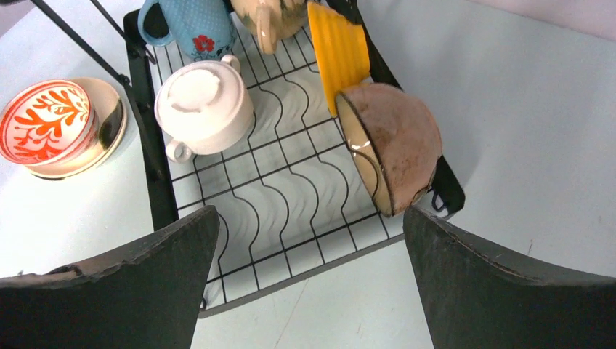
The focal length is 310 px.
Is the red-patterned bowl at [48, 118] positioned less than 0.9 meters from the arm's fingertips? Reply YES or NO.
YES

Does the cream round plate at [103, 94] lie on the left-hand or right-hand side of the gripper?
left

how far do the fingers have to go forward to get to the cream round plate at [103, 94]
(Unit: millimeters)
280

